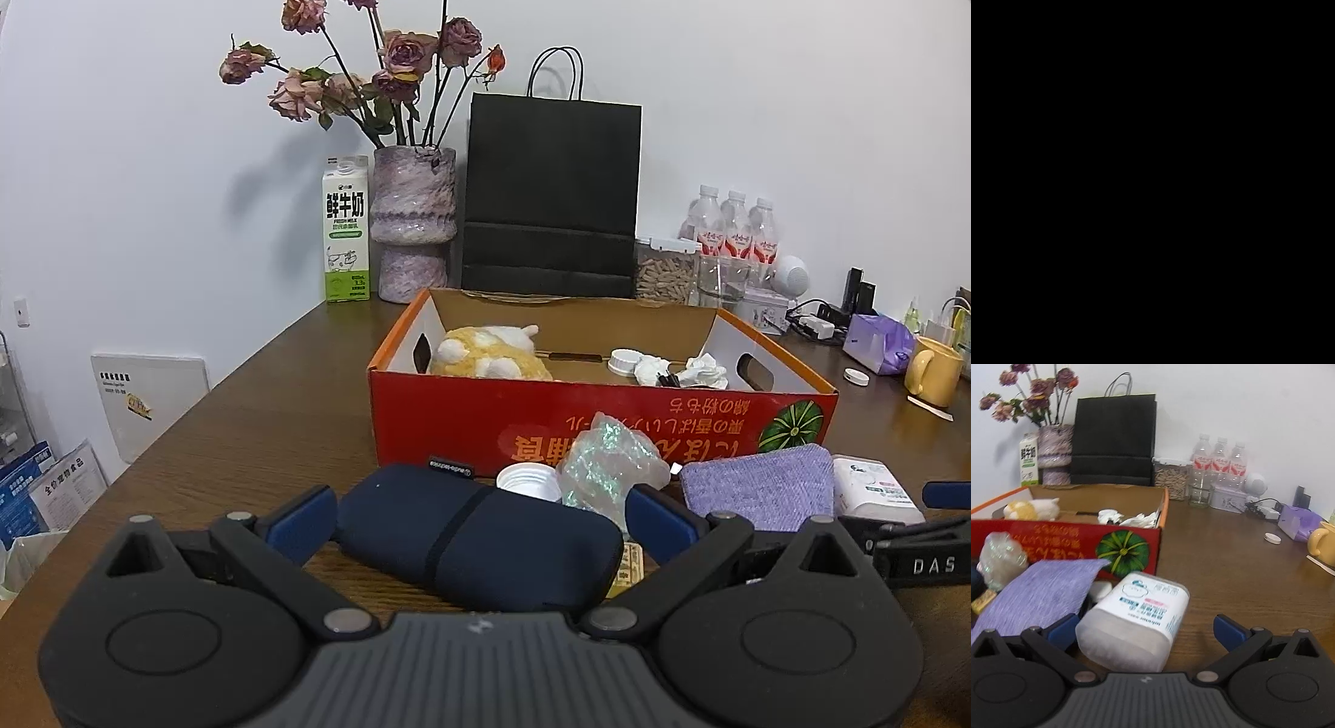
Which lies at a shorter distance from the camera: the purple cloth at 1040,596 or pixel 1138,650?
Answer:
pixel 1138,650
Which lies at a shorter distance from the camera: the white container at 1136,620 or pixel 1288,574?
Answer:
the white container at 1136,620
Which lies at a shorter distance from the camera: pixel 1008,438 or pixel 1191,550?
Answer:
pixel 1191,550
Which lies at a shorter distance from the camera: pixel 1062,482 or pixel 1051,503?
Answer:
pixel 1051,503
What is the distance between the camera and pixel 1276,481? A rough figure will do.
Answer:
roughly 67 cm
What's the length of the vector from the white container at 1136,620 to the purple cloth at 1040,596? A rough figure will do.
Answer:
roughly 8 cm
